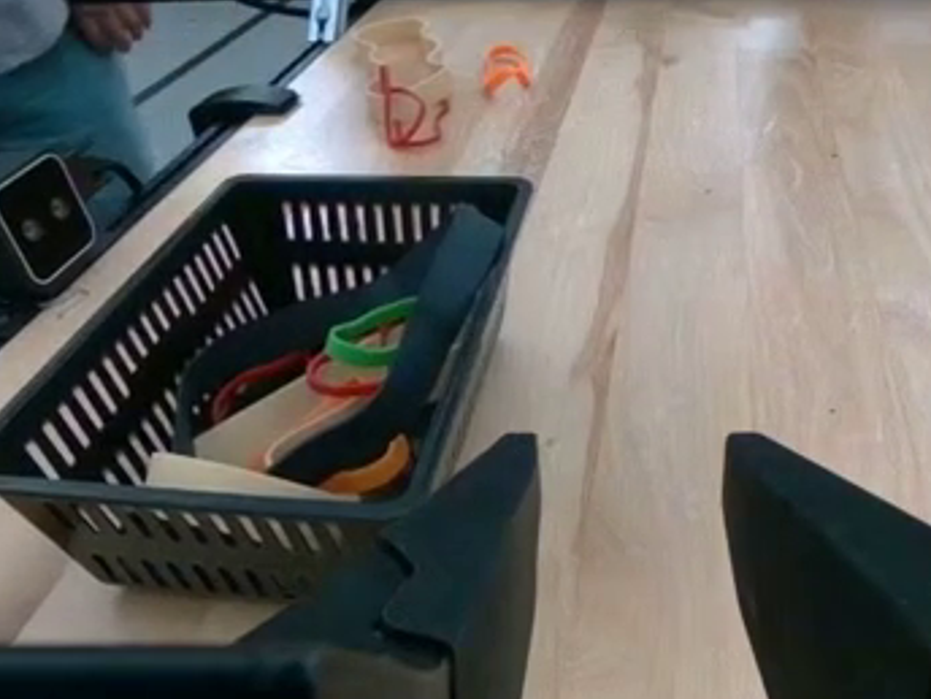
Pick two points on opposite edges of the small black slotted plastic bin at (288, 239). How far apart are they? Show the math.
True size: about 16.4 cm
Opposite edges: (96, 575), (482, 180)
Size in pixels = sqrt((482 - 96)^2 + (575 - 180)^2) = 552 px
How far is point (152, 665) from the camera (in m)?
0.035
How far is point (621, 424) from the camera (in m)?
0.277
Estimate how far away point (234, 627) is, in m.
0.221
